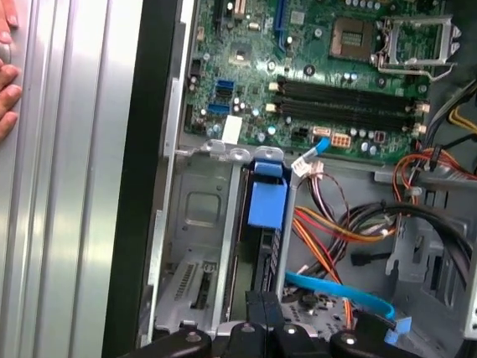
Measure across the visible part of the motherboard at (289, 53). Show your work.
True size ≈ 25.3 cm
Endpoints: (195, 43), (447, 72)
Size in pixels = √((447 - 195)² + (72 - 43)²) = 254 px
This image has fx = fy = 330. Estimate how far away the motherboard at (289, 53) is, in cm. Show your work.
Depth = focal length · true size / size in pixels = 330 · 25.3 / 254 = 32.9 cm
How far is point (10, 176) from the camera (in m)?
0.36
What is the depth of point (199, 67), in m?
0.34
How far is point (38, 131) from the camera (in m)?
0.36
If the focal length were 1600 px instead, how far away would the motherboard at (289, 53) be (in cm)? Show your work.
Depth = focal length · true size / size in pixels = 1600 · 25.3 / 254 = 159.4 cm
